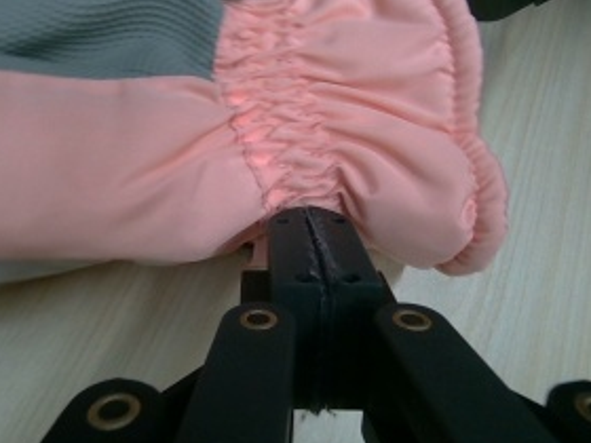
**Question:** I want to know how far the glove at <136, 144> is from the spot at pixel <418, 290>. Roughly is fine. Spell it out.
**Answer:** ten centimetres

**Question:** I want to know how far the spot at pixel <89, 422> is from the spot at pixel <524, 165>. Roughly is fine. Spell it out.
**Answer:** seventeen centimetres

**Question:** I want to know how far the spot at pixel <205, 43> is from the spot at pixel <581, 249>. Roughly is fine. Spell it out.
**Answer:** fifteen centimetres

